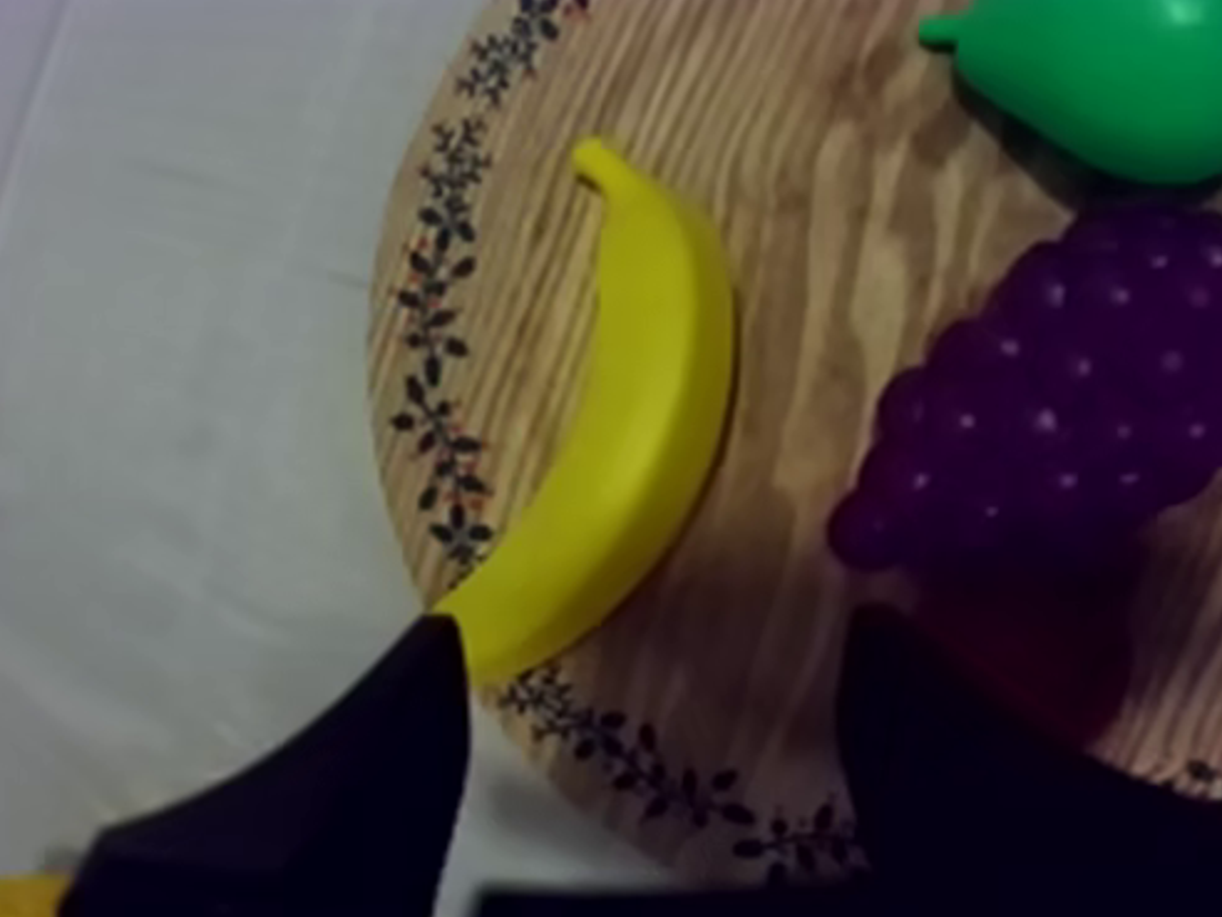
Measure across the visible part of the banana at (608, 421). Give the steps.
Real size ~ 12.8 cm
Edge pixels: (537, 662), (676, 197)
Size in the image = sqrt((676 - 537)**2 + (662 - 197)**2) = 485 px
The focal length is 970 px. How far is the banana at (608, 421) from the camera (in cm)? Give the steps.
Distance from the camera = focal length * real size / size in the image = 970 * 12.8 / 485 = 25.6 cm
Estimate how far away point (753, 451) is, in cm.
26.4
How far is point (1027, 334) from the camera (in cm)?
19.7
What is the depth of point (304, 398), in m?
0.32
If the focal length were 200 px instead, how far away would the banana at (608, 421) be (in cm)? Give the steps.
Distance from the camera = focal length * real size / size in the image = 200 * 12.8 / 485 = 5.3 cm
